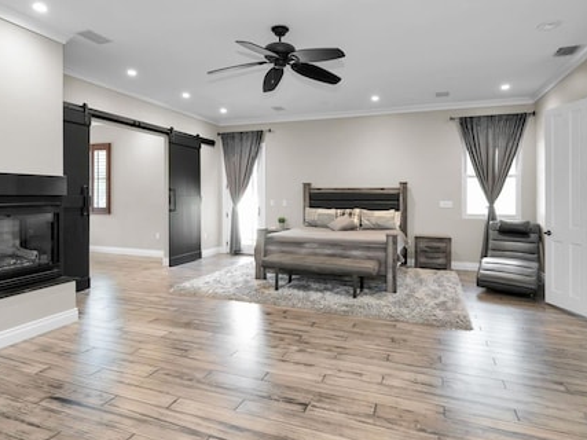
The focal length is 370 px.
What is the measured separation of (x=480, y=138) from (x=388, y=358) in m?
4.93

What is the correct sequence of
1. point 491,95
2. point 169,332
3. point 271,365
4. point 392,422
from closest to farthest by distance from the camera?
point 392,422 → point 271,365 → point 169,332 → point 491,95

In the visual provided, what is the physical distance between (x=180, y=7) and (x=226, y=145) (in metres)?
4.84

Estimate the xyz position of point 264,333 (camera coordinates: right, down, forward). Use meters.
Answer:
(-0.27, 1.06, 3.44)

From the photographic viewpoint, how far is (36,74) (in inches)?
140

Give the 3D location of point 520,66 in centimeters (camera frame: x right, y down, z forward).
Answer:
(291, -196, 482)

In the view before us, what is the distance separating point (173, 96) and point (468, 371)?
5.84 metres

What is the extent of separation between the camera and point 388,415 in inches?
82.8

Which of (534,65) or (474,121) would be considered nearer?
(534,65)

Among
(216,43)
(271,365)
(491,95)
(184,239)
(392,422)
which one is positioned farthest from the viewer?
(184,239)

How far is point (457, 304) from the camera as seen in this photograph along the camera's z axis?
14.1ft

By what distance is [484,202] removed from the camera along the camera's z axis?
6.56 meters

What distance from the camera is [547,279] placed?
449cm

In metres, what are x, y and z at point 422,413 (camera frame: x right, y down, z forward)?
(0.75, 1.11, 2.12)

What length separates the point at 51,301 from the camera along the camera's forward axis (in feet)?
11.7

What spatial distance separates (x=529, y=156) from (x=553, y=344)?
4087 mm

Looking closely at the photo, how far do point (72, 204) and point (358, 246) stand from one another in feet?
12.7

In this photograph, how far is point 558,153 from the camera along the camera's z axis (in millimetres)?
4304

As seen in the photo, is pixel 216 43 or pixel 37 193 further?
pixel 216 43

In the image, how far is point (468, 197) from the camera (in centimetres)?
665

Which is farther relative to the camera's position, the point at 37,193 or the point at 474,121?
the point at 474,121

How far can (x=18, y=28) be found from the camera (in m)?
3.42

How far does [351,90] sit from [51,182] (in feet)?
14.1
